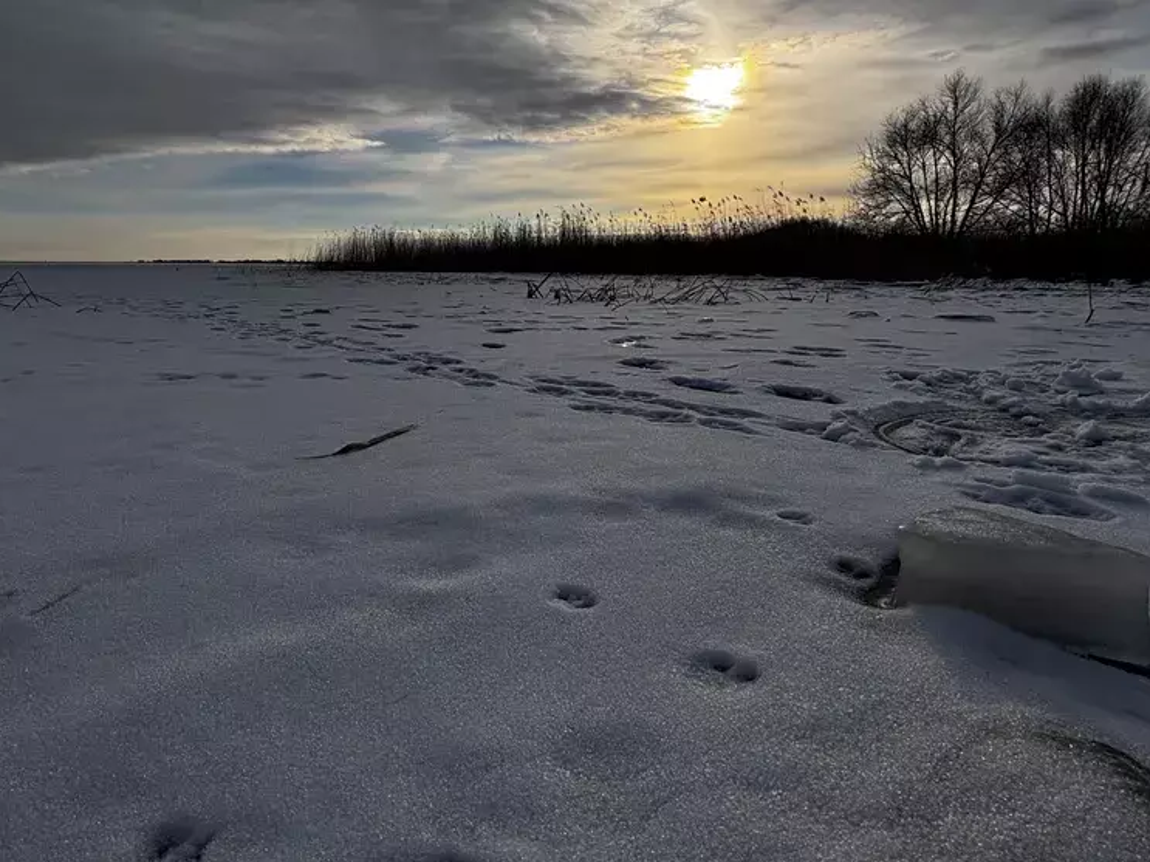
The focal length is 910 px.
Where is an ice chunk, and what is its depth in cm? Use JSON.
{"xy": [1030, 581], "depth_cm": 121.3}
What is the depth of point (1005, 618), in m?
1.217
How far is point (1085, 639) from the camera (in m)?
1.177
